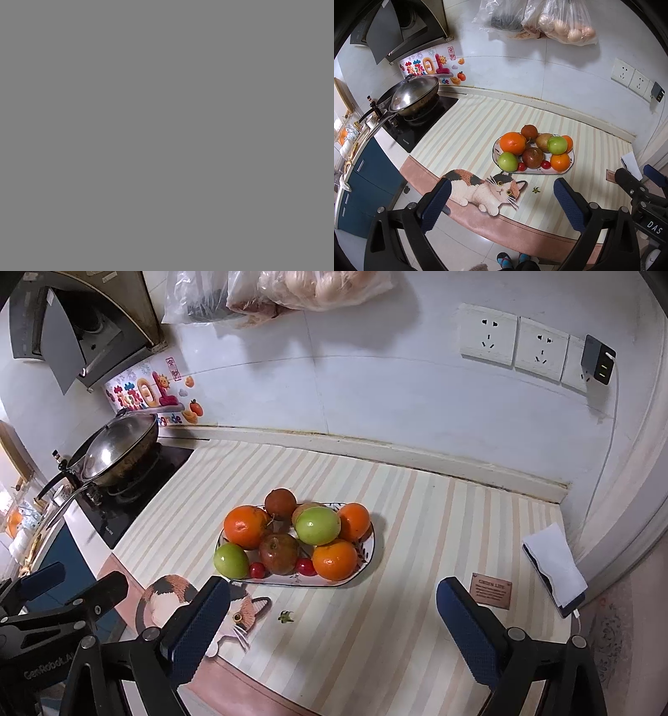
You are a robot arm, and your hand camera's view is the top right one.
### Does the dark red apple at (532, 157) measure less than 4.6 cm from side to side?
A. No
B. Yes
A. No

### What is the distance between the oval white plate at (572, 161) and the wok at (415, 96), measured point to point?
A. 68.4 cm
B. 120.7 cm
A. 68.4 cm

